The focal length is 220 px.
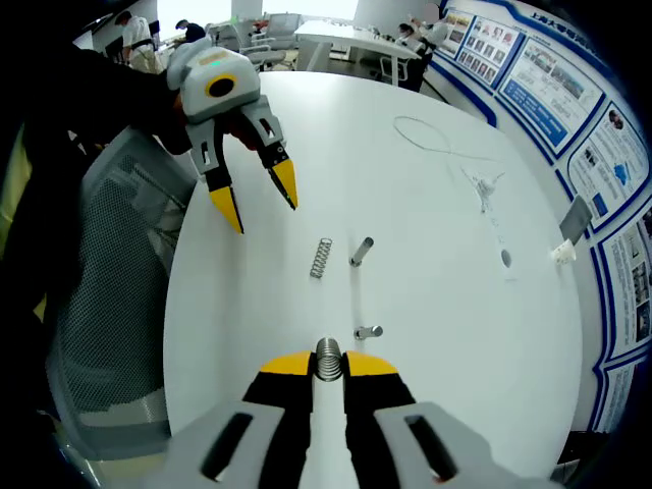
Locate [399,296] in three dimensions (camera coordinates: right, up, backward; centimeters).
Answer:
(9.3, -6.0, -27.1)

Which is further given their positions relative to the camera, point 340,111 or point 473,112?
point 473,112

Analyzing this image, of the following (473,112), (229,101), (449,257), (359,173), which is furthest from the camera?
(473,112)

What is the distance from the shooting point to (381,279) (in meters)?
0.277

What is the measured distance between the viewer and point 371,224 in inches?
12.25

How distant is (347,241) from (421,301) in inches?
5.19

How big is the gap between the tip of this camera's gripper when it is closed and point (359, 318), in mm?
133

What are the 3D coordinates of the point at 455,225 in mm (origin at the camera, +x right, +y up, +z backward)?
(229, 47, -342)

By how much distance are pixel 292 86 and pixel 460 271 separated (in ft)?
2.063

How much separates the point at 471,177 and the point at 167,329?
0.655m

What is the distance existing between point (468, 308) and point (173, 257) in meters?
0.464

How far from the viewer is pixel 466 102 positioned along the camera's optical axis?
6.452 feet

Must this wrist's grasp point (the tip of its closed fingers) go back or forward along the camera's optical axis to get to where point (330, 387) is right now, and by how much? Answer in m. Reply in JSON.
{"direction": "forward", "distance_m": 0.087}

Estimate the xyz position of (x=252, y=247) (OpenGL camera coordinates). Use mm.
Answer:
(-102, 6, -269)

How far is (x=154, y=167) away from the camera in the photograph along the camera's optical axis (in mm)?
223

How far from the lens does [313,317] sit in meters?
0.245

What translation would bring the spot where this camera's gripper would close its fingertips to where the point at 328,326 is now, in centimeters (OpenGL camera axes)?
(-0.5, -2.7, -11.8)

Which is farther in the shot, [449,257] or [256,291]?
[449,257]

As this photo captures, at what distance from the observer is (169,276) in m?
0.257

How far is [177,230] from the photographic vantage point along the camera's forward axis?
27.8cm

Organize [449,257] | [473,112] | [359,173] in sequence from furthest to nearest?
[473,112], [359,173], [449,257]

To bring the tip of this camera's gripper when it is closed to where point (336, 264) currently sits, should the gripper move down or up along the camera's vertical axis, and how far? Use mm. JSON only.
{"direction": "up", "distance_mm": 45}

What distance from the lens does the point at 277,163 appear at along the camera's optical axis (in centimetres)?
18.8

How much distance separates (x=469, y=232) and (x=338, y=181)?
0.849 ft

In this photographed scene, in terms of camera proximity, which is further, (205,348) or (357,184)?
(357,184)

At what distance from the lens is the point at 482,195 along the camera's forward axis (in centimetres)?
38.2

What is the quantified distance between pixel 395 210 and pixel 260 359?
0.289 m
